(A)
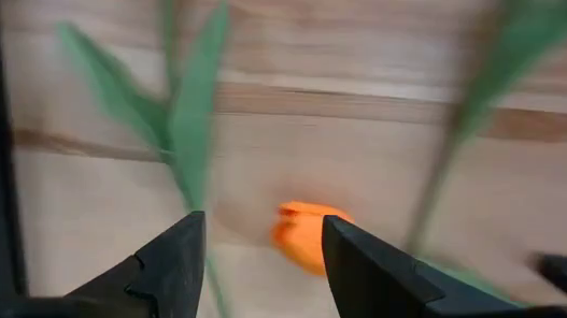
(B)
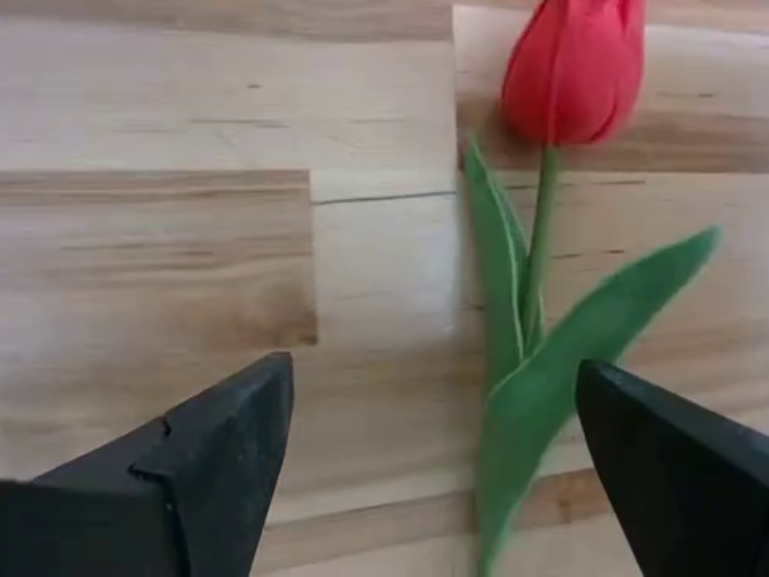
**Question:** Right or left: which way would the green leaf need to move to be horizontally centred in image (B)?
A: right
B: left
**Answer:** B

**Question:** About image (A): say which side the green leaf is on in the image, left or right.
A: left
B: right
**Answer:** A

